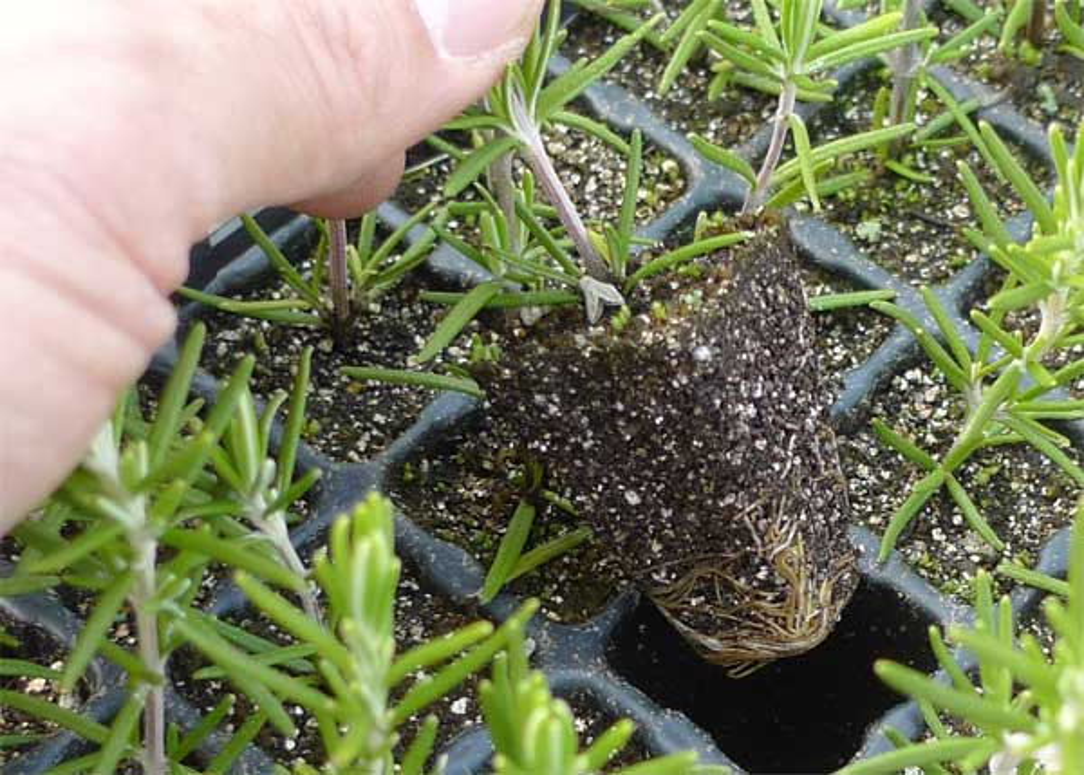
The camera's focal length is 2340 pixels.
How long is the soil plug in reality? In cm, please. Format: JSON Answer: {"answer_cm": 4.9}
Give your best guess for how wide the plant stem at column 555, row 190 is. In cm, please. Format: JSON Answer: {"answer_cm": 0.2}
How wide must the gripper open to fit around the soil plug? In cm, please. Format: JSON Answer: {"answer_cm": 3.4}
